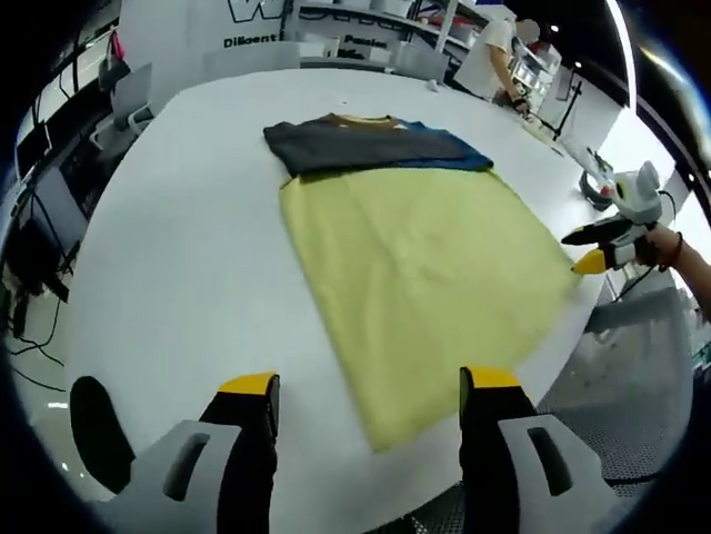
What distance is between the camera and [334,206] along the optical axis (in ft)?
0.721

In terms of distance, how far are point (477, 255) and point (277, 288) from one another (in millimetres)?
189

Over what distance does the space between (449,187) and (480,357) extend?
0.707 ft

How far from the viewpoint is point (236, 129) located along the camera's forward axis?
0.301 meters

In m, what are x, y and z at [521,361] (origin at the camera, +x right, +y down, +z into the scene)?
(0.142, 0.083, 0.160)

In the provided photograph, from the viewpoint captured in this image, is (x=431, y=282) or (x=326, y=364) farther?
(x=431, y=282)

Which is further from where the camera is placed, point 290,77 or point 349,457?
point 290,77

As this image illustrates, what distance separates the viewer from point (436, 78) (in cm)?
171.6

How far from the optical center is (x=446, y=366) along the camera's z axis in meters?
0.150

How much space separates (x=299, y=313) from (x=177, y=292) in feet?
0.342

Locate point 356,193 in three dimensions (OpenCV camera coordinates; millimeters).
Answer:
(-5, -76, 237)

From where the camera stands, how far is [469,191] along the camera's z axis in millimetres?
288

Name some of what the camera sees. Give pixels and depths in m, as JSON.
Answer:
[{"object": "worktop", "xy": [178, 256], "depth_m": 0.161}]

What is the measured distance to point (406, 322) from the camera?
0.541 feet

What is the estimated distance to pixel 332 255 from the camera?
187 mm

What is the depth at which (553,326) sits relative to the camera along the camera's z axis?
0.187 meters

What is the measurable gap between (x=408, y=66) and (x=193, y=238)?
2.497 metres
